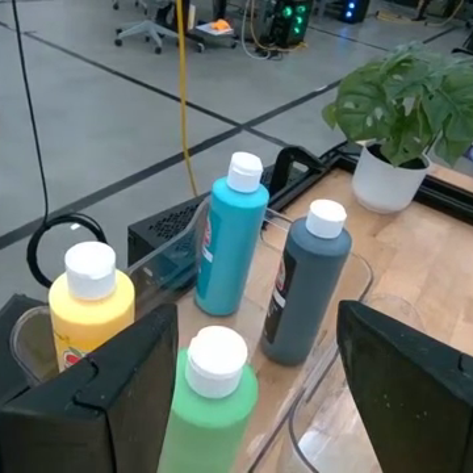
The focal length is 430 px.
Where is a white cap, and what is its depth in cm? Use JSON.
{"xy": [218, 346], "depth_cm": 20.0}
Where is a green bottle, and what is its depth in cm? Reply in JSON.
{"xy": [216, 392], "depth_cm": 20.1}
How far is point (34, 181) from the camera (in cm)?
207.9
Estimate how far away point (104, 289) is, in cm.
23.8
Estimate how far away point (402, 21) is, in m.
5.290
